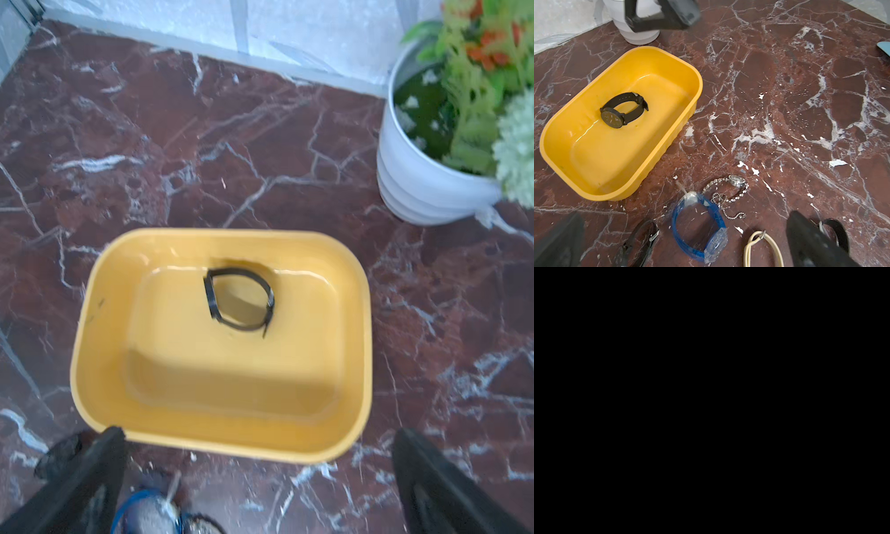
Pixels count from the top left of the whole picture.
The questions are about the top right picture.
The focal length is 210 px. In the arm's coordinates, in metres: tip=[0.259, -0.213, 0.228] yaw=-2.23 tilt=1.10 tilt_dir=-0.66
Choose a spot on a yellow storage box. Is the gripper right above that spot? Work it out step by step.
Yellow storage box: pixel (610, 159)
Going straight down, the gripper lands at: (690, 249)
Gap right in the picture ≈ -0.128 m
Gap up in the picture ≈ 0.118 m
Picture right, in the arm's axes = (cos(yaw), sin(yaw)) = (cos(-2.23), sin(-2.23)) = (-0.612, -0.790)
Picture up, in the arm's axes = (-sin(yaw), cos(yaw)) = (0.790, -0.612)
Move = gap right × picture right + gap up × picture up = -0.128 × (-0.612, -0.790) + 0.118 × (0.790, -0.612) = (0.172, 0.029) m
Goal = tip + move = (0.259, -0.213) + (0.172, 0.029) = (0.431, -0.184) m
Distance to move = √(0.172² + 0.029²) = 0.174 m
Lined up (within 0.02 m)? 0.174 ≥ 0.02, so no
